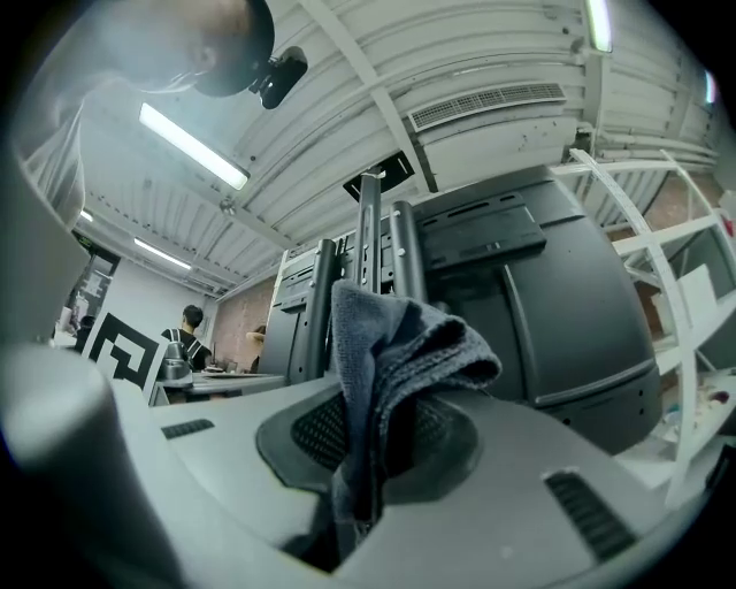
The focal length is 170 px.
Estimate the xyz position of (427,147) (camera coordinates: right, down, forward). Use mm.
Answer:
(416, -1073, 1063)

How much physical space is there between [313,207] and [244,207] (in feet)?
3.267

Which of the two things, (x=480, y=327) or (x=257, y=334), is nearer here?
(x=480, y=327)

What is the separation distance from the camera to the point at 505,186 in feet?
1.198

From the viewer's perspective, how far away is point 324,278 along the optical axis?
38.3 cm

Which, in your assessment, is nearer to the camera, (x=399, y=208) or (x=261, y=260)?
(x=399, y=208)

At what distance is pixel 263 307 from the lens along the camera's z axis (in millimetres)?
2623

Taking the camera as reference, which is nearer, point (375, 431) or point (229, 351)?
point (375, 431)

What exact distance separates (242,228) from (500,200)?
3065 millimetres

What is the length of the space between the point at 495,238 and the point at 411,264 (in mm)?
147

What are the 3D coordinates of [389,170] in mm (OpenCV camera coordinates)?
(61, -421, 543)

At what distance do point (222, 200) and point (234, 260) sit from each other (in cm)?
215.9

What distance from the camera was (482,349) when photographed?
7.7cm

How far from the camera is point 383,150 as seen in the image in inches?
53.42

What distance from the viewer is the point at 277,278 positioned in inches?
47.81

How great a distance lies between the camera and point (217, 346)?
133.99 inches

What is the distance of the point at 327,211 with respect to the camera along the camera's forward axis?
2.056m
